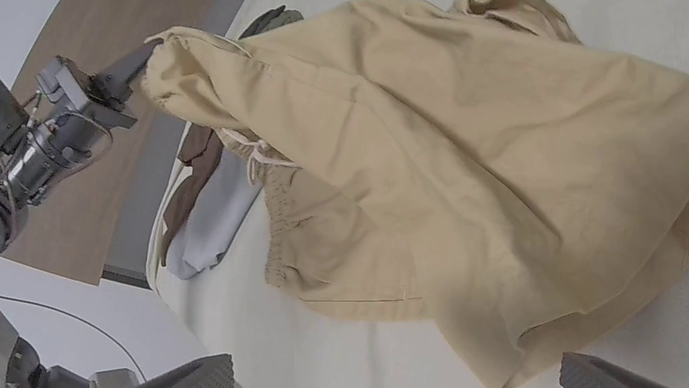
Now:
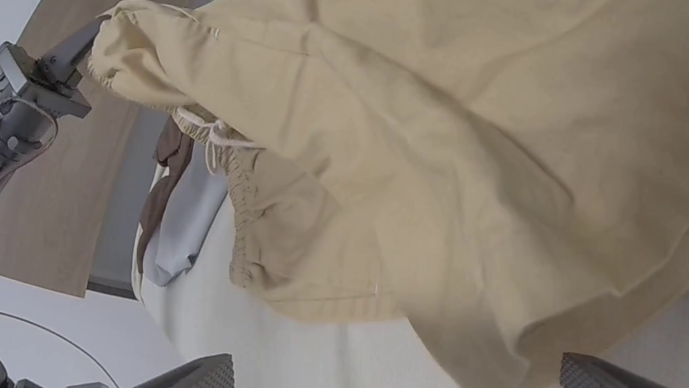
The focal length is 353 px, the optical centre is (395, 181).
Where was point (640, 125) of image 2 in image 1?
[612, 195]
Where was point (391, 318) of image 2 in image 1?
[417, 319]
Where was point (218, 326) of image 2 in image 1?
[246, 321]
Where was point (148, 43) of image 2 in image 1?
[201, 70]
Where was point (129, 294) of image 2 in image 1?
[143, 284]
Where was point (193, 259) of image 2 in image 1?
[220, 257]
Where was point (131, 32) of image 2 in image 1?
[184, 58]
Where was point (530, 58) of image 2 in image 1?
[539, 133]
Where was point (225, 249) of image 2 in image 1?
[257, 251]
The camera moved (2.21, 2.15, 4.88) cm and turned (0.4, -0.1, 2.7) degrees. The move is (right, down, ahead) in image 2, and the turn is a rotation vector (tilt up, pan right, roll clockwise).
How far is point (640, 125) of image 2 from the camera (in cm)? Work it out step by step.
In image 1: (612, 195)
Lens distortion: too large to triangulate
Depth by eye: about 10.3 cm
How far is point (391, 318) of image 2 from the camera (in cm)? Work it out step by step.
In image 1: (417, 319)
Lens distortion: small
Corrected for the turn = (417, 319) rotated by (-0.4, 0.1, -2.7) degrees = (424, 321)
Disparity in x = 424 - 391 = 33 px
Pixels from centre = 424 - 395 = 29 px
Depth = (focal length * move right - pixels from centre * move ahead) / disparity = (353 * 2.21 - 29 * 4.88) / 33 = (780.13 - 141.52) / 33 = 638.61 / 33 = 19.4 cm
